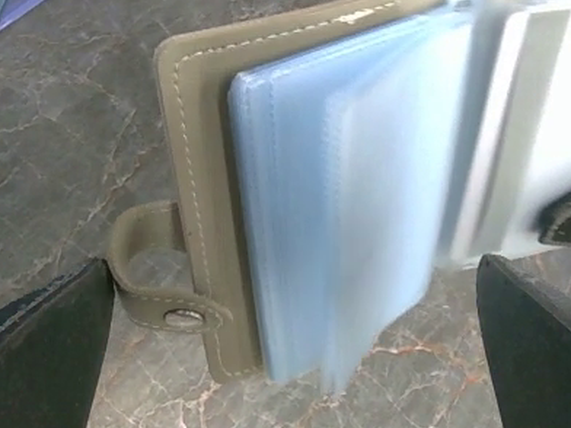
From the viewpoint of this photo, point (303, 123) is 12.0 cm away.
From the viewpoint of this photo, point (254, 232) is 13.2 cm away.
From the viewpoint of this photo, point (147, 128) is 27.3 cm away.
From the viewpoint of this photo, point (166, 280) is 26.6 cm away.
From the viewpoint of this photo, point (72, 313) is 12.4 cm away.
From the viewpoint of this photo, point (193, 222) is 12.9 cm away.
